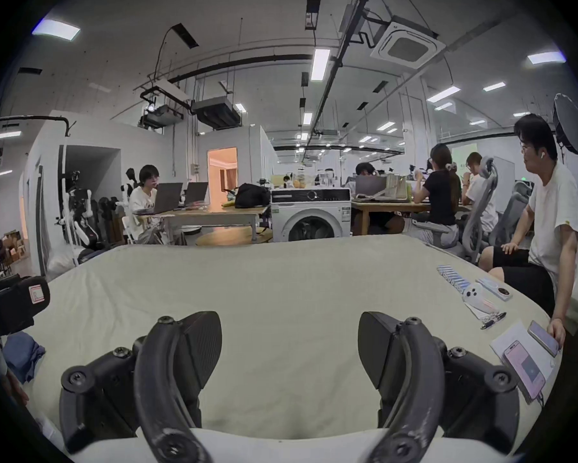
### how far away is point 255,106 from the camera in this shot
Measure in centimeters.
around 671.2 centimeters

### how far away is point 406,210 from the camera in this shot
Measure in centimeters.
around 124.8 centimeters

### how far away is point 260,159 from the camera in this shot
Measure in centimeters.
around 582.3 centimeters

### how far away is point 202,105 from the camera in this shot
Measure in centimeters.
around 391.2 centimeters

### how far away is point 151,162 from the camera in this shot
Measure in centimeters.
around 415.0 centimeters

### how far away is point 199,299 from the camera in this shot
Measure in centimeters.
around 44.9 centimeters

